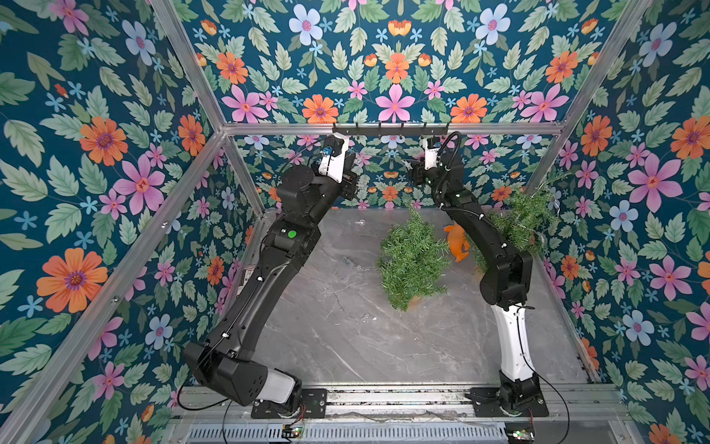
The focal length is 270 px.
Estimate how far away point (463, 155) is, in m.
1.06
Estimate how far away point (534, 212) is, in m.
0.71
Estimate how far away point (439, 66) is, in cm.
80.7
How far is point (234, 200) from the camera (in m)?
1.08
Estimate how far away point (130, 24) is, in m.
0.62
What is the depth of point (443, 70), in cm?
81.4
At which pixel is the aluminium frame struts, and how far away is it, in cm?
(228, 131), 94.6 cm
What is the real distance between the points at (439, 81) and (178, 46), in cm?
75.2
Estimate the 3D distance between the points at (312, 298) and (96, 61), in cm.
78.9
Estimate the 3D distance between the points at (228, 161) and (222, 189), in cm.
11.6
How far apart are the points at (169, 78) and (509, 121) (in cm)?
105.1
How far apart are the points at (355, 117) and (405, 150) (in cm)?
22.8
